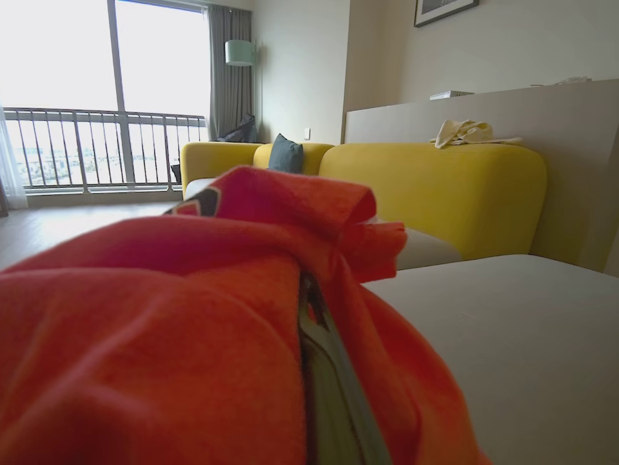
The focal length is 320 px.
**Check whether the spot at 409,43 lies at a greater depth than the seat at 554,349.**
yes

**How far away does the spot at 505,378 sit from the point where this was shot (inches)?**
16.3in, roughly.

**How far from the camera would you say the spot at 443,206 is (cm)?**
It's roughly 110.8cm from the lens.

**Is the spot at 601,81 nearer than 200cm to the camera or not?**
yes

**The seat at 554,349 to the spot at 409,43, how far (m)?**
roughly 1.914m

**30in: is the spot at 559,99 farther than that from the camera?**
yes

